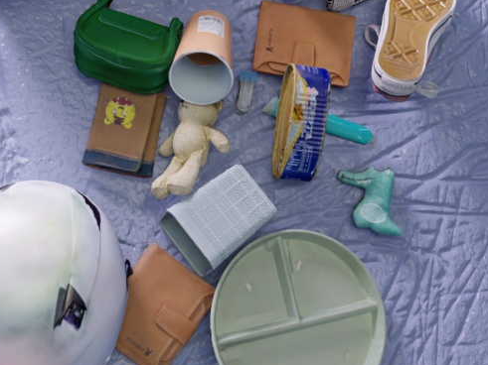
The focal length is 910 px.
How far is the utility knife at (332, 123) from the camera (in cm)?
120.1
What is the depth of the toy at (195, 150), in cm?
112.4
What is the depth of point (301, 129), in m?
1.13
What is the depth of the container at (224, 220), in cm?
111.5
